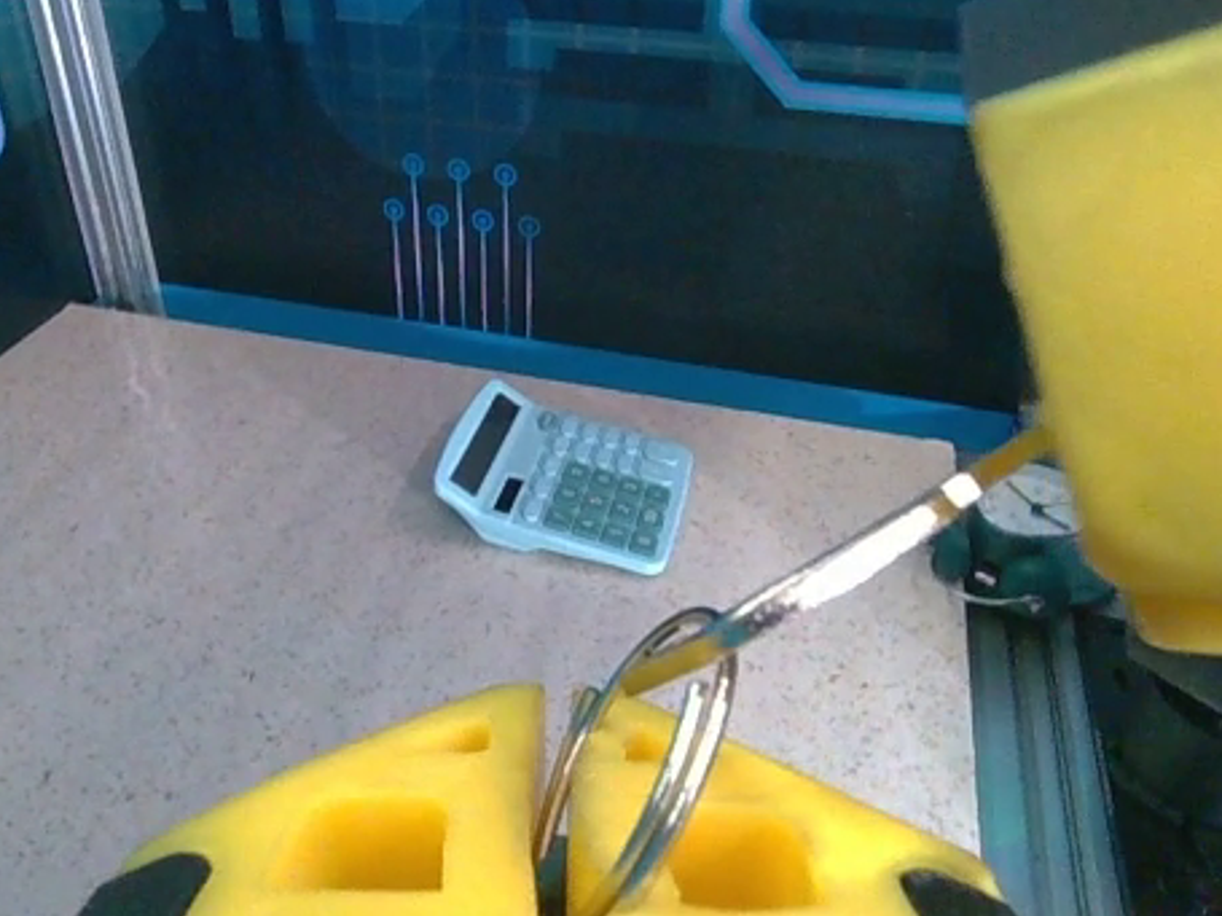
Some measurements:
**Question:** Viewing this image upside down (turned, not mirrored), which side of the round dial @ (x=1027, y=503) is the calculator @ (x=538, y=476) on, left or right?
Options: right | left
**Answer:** right

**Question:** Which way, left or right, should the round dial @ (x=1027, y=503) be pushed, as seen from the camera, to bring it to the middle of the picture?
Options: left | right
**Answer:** left

